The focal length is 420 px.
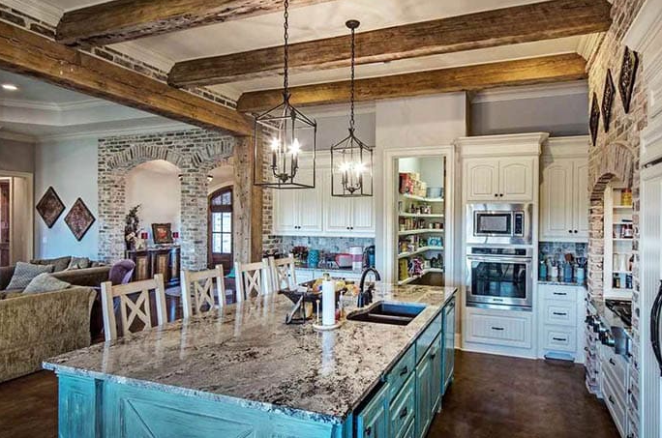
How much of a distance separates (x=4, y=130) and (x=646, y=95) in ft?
30.9

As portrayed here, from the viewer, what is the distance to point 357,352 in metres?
2.17

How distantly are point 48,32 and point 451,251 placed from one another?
4507 mm

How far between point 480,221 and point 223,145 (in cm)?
431

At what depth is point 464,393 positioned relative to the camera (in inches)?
150

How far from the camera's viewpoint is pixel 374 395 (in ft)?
6.14

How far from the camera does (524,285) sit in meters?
4.68

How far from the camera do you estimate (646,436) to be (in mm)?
1995

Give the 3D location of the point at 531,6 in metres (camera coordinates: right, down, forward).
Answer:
(1.57, -1.66, 3.13)

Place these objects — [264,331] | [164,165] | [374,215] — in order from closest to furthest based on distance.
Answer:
[264,331] < [374,215] < [164,165]

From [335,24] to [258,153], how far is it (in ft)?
9.08

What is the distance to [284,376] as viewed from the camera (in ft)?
6.18

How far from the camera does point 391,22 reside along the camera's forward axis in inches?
140

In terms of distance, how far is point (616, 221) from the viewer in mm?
4150

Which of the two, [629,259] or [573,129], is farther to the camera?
[573,129]

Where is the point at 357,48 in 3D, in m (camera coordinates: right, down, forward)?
(0.25, -1.54, 3.76)

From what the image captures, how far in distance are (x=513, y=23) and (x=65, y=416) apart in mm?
3784

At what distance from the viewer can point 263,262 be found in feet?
13.6

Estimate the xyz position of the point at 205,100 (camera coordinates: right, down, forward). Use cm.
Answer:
(-147, -142, 508)

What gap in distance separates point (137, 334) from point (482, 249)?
3.70 metres

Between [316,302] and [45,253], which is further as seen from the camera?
[45,253]

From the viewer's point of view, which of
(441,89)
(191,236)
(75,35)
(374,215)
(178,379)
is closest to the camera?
(178,379)

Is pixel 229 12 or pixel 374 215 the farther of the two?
pixel 374 215
